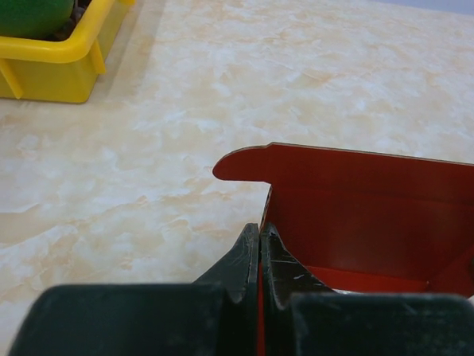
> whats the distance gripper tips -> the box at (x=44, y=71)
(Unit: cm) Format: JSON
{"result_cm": 23.2}
